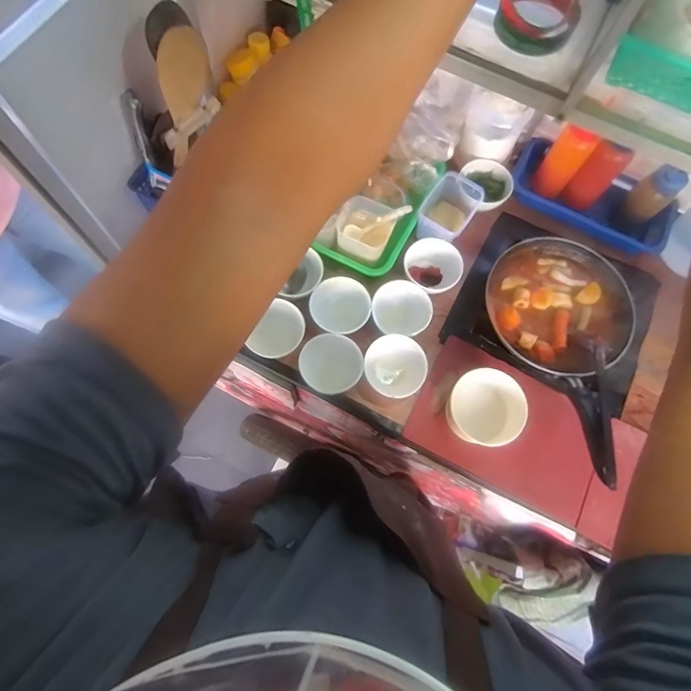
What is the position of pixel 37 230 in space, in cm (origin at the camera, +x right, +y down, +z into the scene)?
(-65.4, -24.4, 95.0)

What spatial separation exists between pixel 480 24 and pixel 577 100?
0.435 feet

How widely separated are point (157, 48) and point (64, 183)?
195 millimetres

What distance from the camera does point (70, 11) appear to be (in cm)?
44.4

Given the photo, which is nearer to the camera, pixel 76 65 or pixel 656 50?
pixel 656 50

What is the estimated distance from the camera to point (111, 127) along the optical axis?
55.6 centimetres

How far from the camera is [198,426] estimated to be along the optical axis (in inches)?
49.48

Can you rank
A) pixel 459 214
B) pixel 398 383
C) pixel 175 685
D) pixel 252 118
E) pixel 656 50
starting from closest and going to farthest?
pixel 175 685 < pixel 252 118 < pixel 656 50 < pixel 398 383 < pixel 459 214

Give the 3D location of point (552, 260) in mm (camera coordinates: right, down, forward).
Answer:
(358, -146, 772)

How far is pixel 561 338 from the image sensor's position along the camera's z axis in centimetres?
73.0

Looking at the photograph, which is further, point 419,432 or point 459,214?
point 459,214

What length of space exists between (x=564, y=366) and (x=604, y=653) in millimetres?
546

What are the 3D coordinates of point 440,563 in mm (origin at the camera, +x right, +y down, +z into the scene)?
(69, 159, 326)

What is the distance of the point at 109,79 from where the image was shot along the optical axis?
0.52m

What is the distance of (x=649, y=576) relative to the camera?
0.24 m

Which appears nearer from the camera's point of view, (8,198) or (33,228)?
(8,198)

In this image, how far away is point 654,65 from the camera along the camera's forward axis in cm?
43.1

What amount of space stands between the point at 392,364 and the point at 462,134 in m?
0.43

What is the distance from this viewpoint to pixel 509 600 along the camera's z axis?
887 millimetres

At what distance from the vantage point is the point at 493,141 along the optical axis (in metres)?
0.76

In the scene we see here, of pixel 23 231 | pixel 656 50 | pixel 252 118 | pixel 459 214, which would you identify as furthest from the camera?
pixel 23 231

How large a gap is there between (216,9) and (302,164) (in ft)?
1.81

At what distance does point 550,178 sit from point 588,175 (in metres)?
0.06
